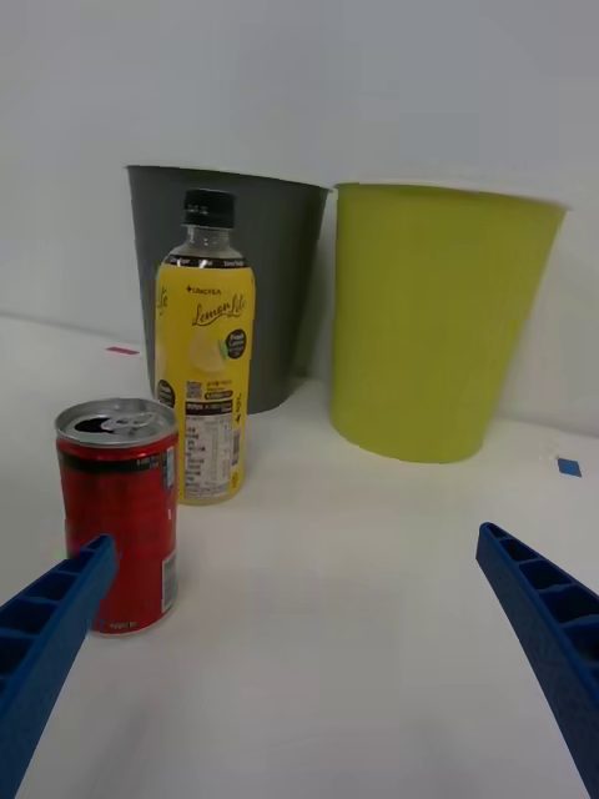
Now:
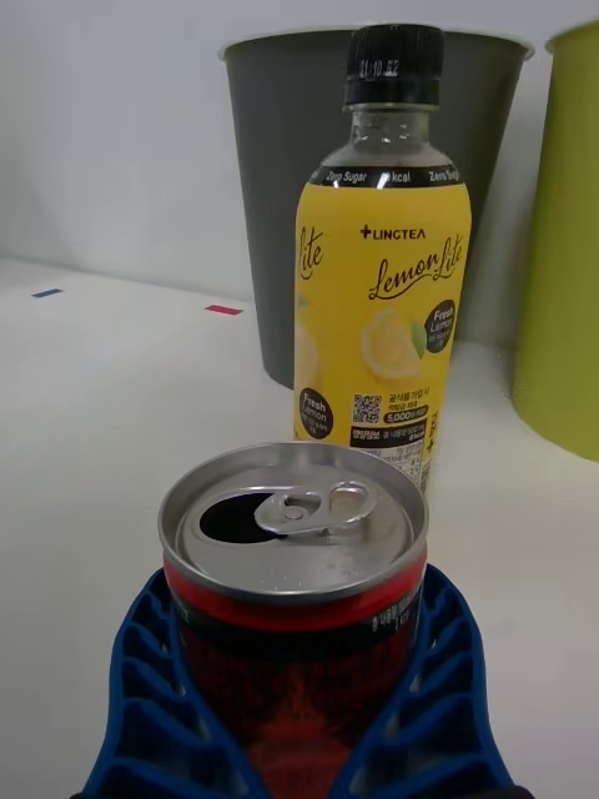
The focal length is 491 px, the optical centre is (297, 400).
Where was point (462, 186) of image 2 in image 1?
[246, 269]
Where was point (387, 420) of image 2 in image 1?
[206, 397]
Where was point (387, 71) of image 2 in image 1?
[201, 211]
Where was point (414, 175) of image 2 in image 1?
[217, 262]
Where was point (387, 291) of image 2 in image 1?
[202, 321]
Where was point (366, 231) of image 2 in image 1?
[189, 288]
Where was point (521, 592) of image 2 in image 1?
[297, 516]
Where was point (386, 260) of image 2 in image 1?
[200, 304]
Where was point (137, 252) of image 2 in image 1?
[49, 298]
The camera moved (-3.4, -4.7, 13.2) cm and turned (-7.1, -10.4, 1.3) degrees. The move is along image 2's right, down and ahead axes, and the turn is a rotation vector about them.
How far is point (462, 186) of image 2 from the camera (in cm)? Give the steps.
Match in image 1: (246, 269)
Lens distortion: small
With the camera's turn undone = (246, 269) rotated by (7.1, 10.4, -1.3) degrees = (331, 202)
Parallax in x = 331 - 462 = -131 px
Pixels from centre = 331 - 297 = 34 px
Depth = (focal length × move right - pixels from centre × move ahead) / parallax = (491 × (-3.4) - 34 × 13.2) / (-131) = (-1669.4 - 448.8) / (-131) = -2118.2 / (-131) = 16.2 cm
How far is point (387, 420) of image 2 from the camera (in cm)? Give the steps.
Match in image 1: (206, 397)
Lens distortion: small
With the camera's turn undone = (206, 397) rotated by (7.1, 10.4, -1.3) degrees = (295, 337)
Parallax in x = 295 - 387 = -92 px
Pixels from centre = 295 - 297 = -2 px
Depth = (focal length × move right - pixels from centre × move ahead) / parallax = (491 × (-3.4) - (-2) × 13.2) / (-92) = (-1669.4 - (-26.4)) / (-92) = -1643 / (-92) = 17.9 cm
